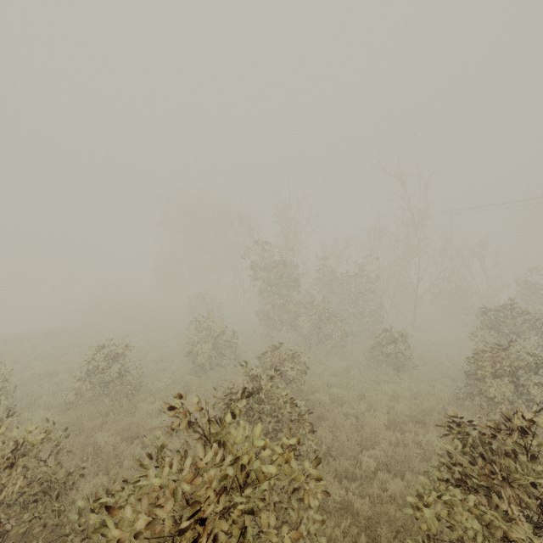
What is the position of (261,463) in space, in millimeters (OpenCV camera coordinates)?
(-109, 2141, 3025)

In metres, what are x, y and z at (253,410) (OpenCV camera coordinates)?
(-0.37, 2.80, 5.49)

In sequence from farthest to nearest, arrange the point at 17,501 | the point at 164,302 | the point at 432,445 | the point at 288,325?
the point at 164,302
the point at 288,325
the point at 432,445
the point at 17,501

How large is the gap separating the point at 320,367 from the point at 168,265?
27.8 meters

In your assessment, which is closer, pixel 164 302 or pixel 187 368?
pixel 187 368

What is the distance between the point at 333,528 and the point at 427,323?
2175 cm

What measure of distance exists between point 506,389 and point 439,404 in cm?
194

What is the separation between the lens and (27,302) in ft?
114

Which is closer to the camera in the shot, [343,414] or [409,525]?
[409,525]

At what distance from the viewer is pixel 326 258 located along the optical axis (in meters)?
20.1

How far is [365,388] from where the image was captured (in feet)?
35.2

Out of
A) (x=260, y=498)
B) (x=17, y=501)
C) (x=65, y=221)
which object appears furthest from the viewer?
(x=65, y=221)

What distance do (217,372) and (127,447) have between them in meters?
4.73

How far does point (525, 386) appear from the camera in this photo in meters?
7.57

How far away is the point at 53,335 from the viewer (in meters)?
17.0

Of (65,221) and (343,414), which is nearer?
(343,414)

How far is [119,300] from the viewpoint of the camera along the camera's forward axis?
31984 millimetres

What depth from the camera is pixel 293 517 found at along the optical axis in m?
3.77

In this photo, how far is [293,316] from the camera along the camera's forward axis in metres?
15.6

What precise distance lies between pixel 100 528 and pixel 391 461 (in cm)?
613

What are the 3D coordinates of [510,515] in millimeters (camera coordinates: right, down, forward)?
(2735, 2794, 3109)
